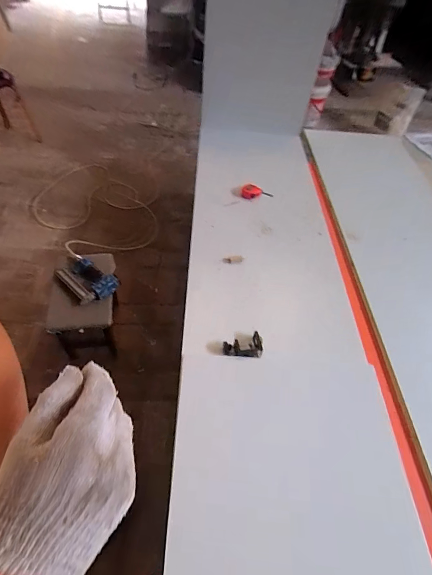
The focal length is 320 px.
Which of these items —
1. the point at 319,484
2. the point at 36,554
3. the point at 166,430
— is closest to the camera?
the point at 36,554

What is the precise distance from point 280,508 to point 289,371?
1.210 ft

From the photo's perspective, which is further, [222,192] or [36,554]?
[222,192]

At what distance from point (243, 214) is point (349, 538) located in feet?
4.125

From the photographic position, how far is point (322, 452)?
93.7 centimetres

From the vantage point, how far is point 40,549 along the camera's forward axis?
20.0 cm

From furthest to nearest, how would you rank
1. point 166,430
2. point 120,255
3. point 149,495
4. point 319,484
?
point 120,255 > point 166,430 > point 149,495 > point 319,484

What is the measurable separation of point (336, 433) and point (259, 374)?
27.4 centimetres

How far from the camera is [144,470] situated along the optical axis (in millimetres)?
1302

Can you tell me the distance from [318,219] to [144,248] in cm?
99.7

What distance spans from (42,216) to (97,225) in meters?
0.463

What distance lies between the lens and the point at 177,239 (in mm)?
2234

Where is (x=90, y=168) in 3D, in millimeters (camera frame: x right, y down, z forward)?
(-1010, -961, 2612)

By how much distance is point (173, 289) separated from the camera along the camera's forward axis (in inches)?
70.55

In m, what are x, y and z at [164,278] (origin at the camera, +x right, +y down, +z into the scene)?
(-0.292, -0.050, 1.827)

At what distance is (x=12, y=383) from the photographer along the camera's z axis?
322 mm

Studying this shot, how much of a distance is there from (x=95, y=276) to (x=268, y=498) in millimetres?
1071

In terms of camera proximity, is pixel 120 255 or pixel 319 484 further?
pixel 120 255

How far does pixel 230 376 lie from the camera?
1.028 metres

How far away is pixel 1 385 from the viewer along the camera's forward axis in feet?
1.030

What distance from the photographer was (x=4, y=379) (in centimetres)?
31.8

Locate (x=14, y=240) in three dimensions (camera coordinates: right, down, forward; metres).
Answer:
(-1.319, -0.308, 2.126)

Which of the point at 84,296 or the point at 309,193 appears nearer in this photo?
the point at 84,296
